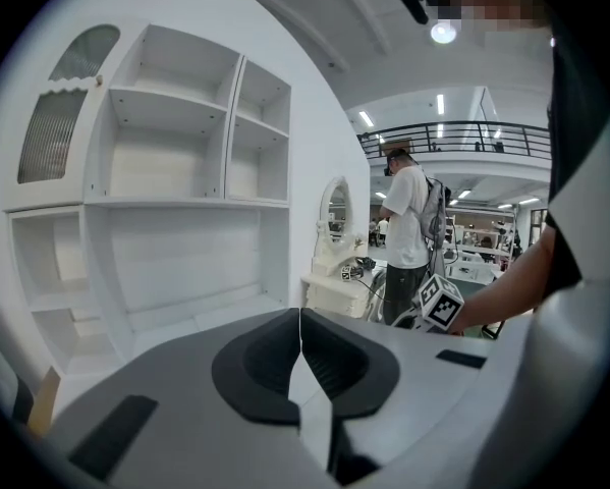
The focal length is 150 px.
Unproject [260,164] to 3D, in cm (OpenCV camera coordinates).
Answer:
(-23.9, -42.9, 74.5)

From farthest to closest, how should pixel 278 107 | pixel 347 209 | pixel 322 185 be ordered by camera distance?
pixel 347 209 > pixel 322 185 > pixel 278 107

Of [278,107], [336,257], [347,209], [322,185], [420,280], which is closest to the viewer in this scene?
[278,107]

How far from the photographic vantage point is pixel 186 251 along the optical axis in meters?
0.574

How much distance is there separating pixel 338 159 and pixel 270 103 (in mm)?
935

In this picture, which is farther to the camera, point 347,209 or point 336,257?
point 347,209

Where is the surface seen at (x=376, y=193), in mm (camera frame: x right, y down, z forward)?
(2501, -1787, 4945)

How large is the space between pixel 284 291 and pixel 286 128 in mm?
785

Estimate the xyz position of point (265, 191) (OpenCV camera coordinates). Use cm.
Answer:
(-20.1, -27.2, 73.8)

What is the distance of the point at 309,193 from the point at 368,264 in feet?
2.667

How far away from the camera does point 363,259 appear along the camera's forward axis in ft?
4.621

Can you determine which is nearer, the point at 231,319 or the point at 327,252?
the point at 231,319

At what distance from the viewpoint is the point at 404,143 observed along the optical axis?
3.299 m

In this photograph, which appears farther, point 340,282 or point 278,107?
point 340,282

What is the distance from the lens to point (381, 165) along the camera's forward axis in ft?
12.025

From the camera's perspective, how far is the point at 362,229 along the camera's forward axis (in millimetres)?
2063

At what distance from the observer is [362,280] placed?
1101 mm

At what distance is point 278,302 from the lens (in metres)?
0.796

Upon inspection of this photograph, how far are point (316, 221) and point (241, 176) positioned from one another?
69.8 cm

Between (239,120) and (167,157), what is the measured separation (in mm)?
334

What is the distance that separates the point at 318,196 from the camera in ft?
3.988

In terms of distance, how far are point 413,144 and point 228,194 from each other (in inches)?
192.33

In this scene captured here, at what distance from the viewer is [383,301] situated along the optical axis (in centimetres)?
112.1
